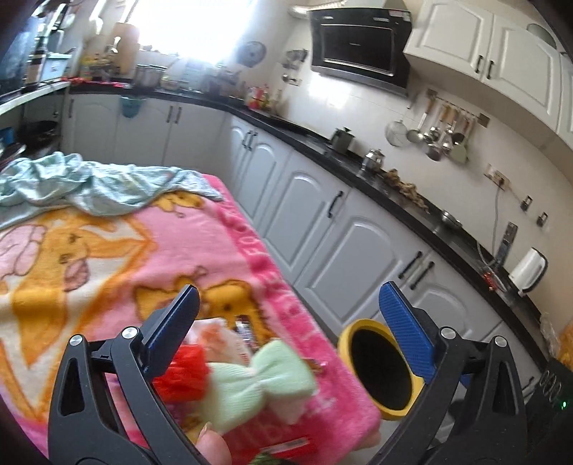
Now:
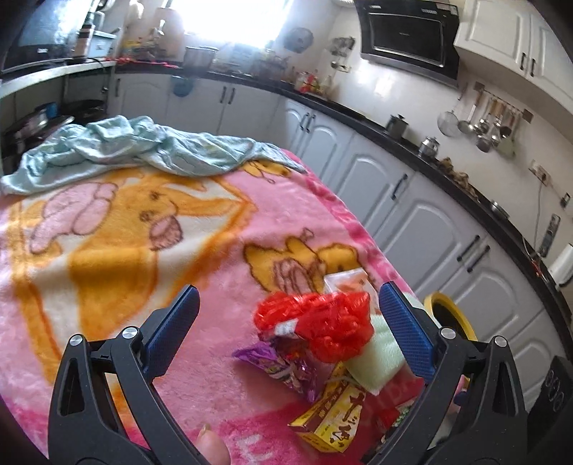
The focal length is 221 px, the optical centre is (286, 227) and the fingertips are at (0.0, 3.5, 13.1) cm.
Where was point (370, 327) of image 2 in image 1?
[204, 379]
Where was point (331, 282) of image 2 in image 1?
[197, 326]
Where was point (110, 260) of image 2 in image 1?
[37, 300]
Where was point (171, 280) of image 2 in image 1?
[76, 317]
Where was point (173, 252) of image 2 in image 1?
[78, 293]
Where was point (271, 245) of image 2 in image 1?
[160, 285]
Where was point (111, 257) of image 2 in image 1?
[38, 296]
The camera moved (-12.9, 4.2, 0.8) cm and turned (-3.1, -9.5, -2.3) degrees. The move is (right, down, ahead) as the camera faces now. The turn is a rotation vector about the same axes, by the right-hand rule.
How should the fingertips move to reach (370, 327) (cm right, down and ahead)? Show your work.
In image 1: (204, 379)
Lens distortion: too large to triangulate
Depth ≈ 16.8 cm
Right of the camera ≈ 7.2 cm
Down from the camera ≈ 8.7 cm
From the fingertips = (right, down, depth) − fingertips = (7.2, 8.7, 16.8) − (0.0, 3.5, 13.1) = (7.2, 5.2, 3.7) cm
Between the fingers? no
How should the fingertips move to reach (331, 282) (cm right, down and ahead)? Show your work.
In image 1: (197, 326)
Lens distortion: too large to triangulate
Depth ≈ 24.3 cm
Right of the camera ≈ 5.1 cm
Down from the camera ≈ 6.2 cm
From the fingertips = (right, down, depth) − fingertips = (5.1, 6.2, 24.3) − (0.0, 3.5, 13.1) = (5.1, 2.7, 11.2) cm
Between the fingers? no
